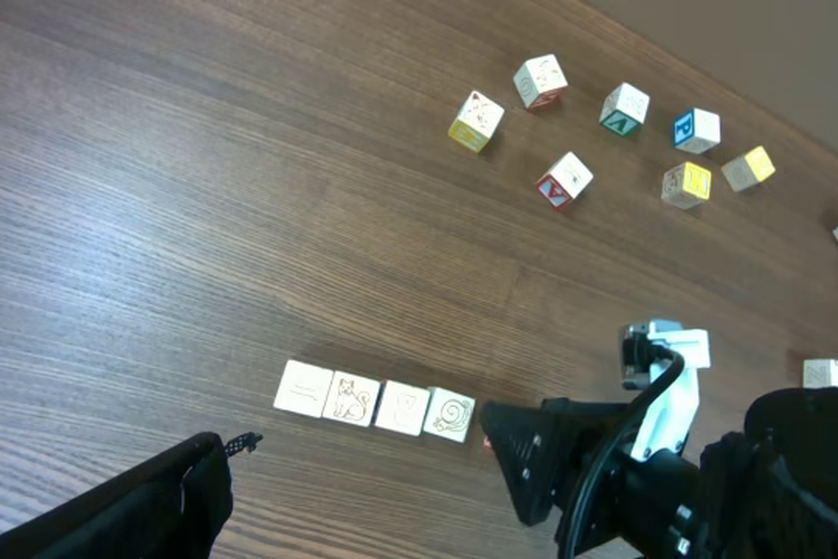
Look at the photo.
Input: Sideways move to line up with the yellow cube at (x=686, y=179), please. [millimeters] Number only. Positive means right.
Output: 189
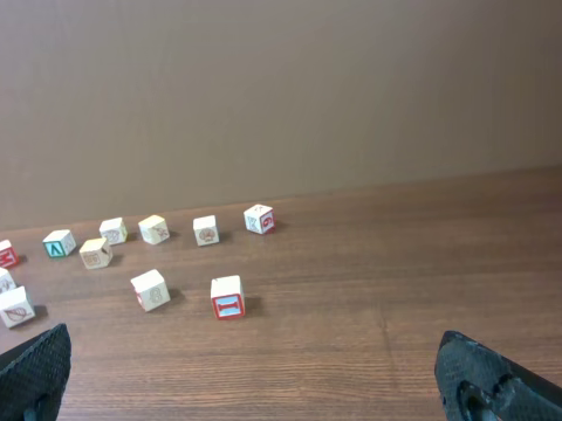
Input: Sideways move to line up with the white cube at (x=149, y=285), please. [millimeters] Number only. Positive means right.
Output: -114
